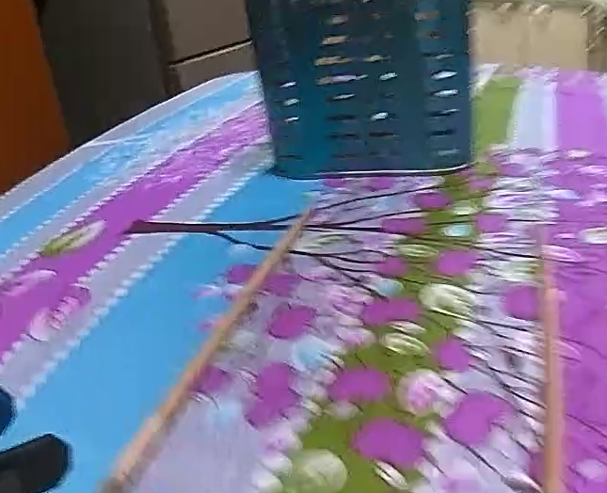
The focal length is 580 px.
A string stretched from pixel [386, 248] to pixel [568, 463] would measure six inches.
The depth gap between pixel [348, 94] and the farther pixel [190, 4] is twenty-six inches.
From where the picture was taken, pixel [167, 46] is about forty inches away.
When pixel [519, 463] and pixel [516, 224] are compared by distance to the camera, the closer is pixel [519, 463].
